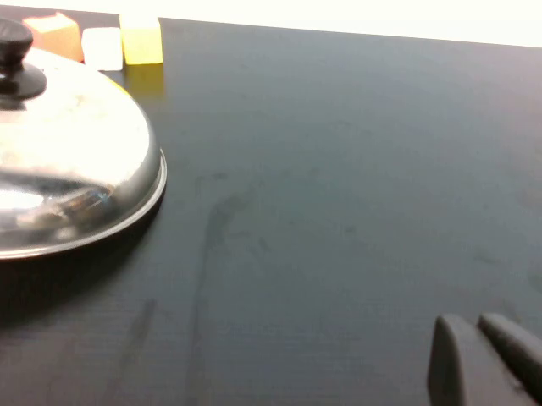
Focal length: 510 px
which is deeper the surface at (248, 79) or the surface at (311, 224)
Return JSON.

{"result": "surface at (248, 79)"}

distance camera the surface at (450, 179)
Answer in cm. A rough figure will do. Return JSON.

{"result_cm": 41}

What's farther from the viewpoint: the surface at (41, 231) or the surface at (329, 122)? Return JSON.

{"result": "surface at (329, 122)"}

what is distance of the surface at (365, 137) to the camera
Answer in cm. A rough figure will do. Return JSON.

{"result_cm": 44}

Say how far the surface at (311, 224) is from the surface at (41, 231). Answer in cm. A rough figure will do. Return JSON.

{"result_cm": 17}

What's the distance between the surface at (329, 122) and the surface at (205, 74) (cm)? A rough figure will do. Return JSON.

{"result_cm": 13}

How far does the surface at (365, 137) sit from the surface at (248, 79) (cm)? A rough figure will do. Return JSON.

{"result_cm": 14}

